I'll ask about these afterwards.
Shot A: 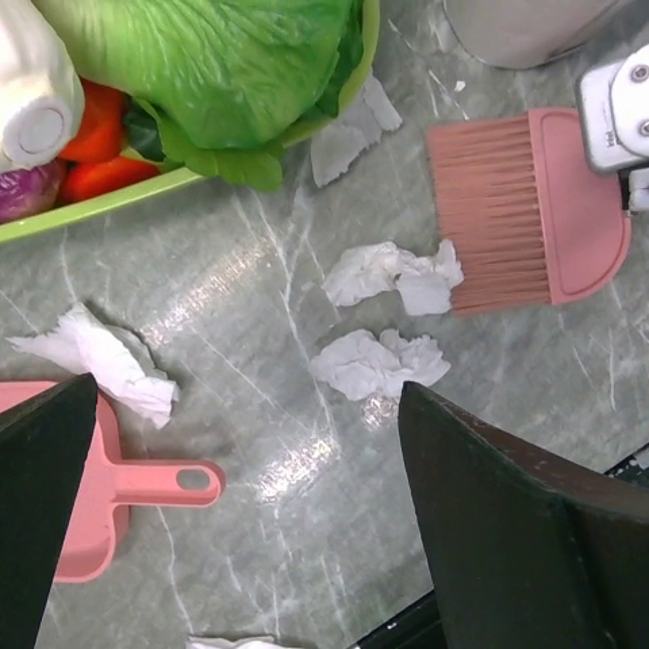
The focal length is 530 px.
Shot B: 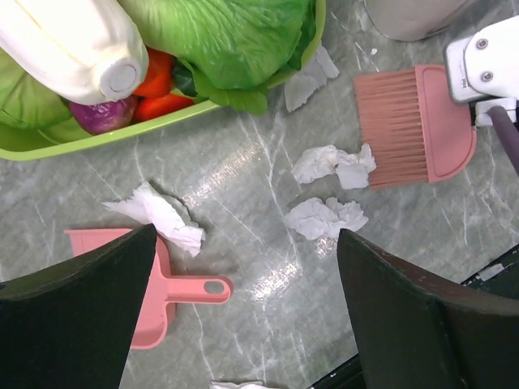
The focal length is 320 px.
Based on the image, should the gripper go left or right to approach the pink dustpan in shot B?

Left

